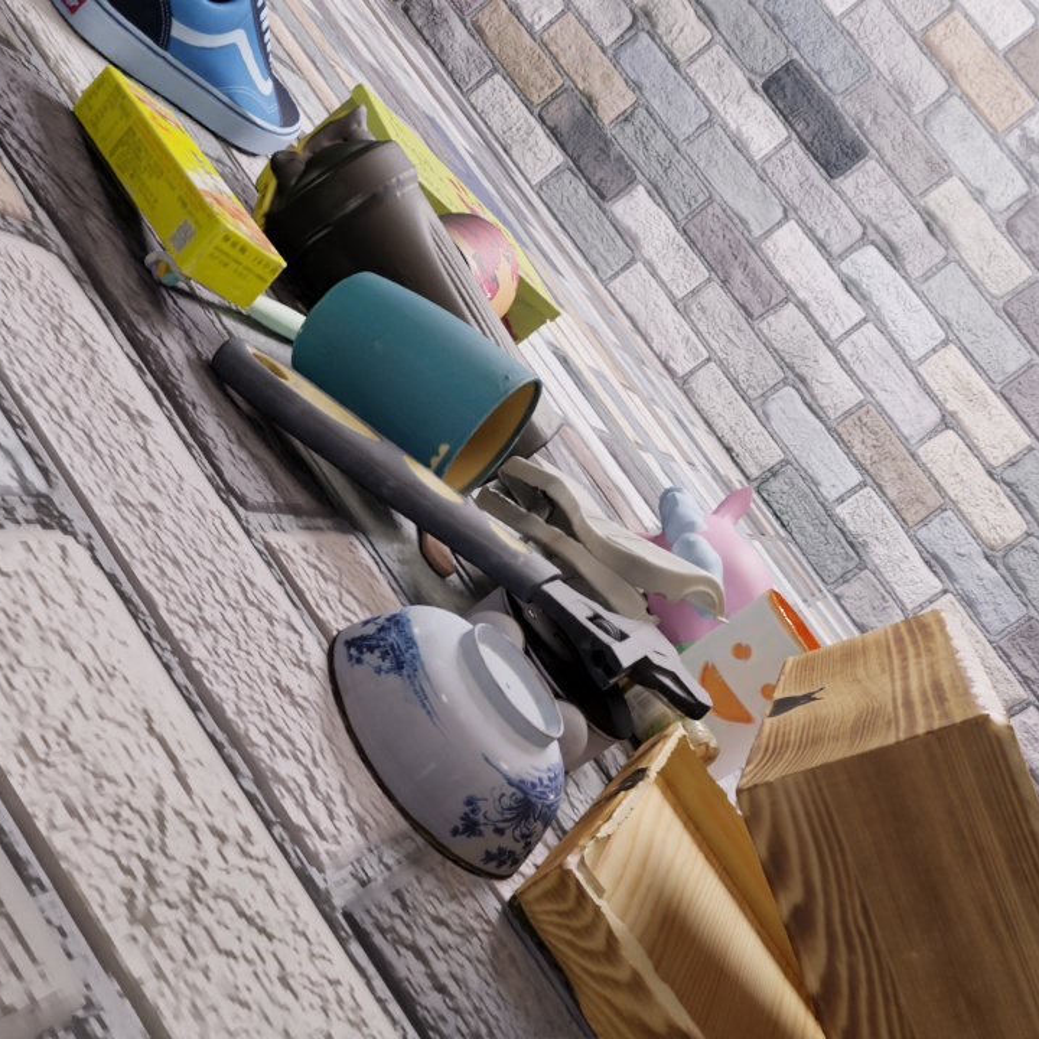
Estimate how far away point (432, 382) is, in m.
0.62
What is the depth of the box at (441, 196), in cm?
105.9
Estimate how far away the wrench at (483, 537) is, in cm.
59.0
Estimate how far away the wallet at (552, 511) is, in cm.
88.8
